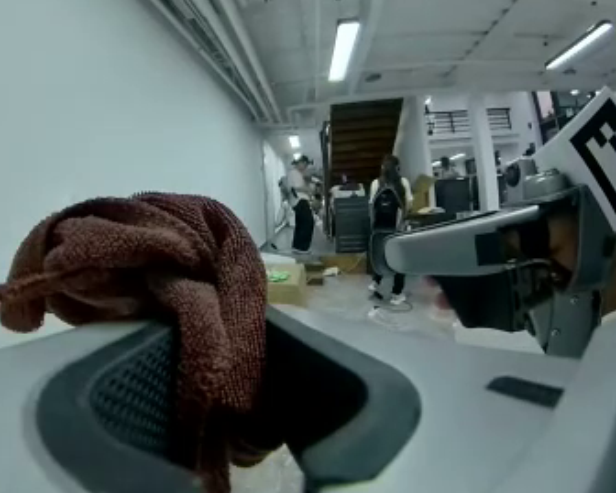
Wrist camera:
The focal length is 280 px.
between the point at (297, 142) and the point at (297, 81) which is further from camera point at (297, 142)
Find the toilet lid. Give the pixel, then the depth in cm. no toilet lid in this image
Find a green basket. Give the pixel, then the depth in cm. not in the image
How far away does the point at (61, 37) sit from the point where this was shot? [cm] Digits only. 57
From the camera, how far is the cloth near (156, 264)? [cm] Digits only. 8
